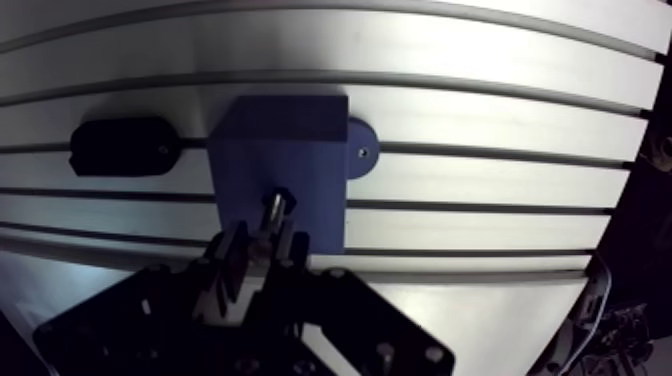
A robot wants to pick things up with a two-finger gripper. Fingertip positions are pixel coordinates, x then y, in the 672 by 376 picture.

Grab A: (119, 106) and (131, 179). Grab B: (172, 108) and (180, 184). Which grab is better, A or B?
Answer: A

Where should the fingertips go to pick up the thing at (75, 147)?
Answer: [[115, 108], [133, 180]]

